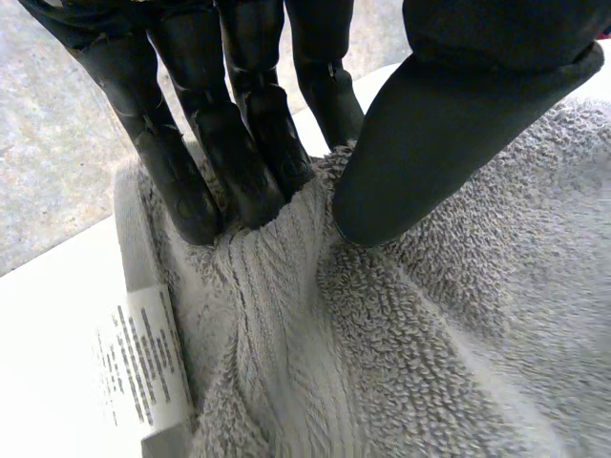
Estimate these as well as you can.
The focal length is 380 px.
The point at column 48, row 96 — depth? approx. 501 mm
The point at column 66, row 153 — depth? approx. 530 mm
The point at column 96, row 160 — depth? approx. 558 mm
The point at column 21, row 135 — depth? approx. 492 mm
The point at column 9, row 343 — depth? approx. 385 mm
